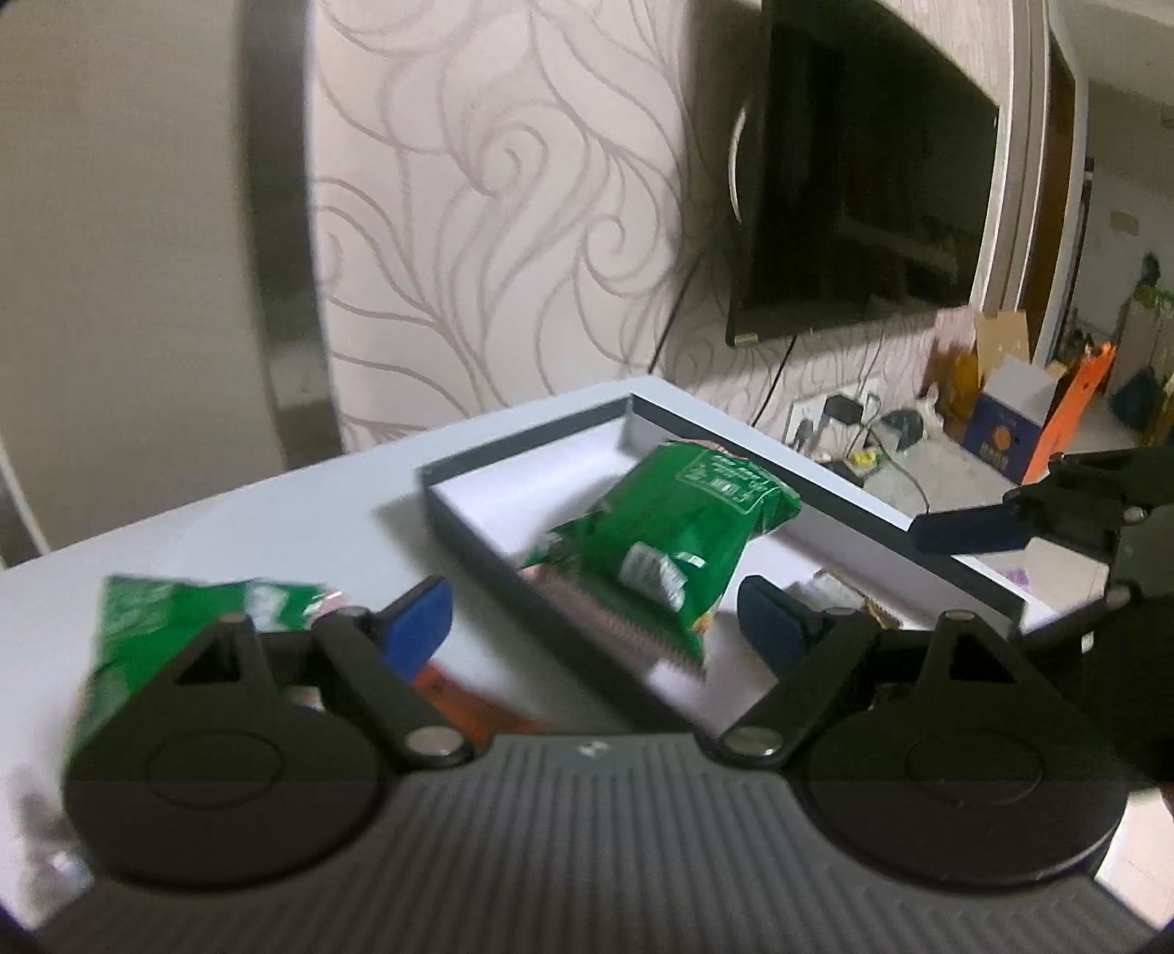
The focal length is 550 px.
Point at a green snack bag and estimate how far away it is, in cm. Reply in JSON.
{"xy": [658, 548], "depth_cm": 21.7}
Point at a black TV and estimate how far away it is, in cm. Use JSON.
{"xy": [862, 164], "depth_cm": 60.9}
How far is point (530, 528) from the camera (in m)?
0.312
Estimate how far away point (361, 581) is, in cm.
26.6
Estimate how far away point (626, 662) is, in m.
0.187
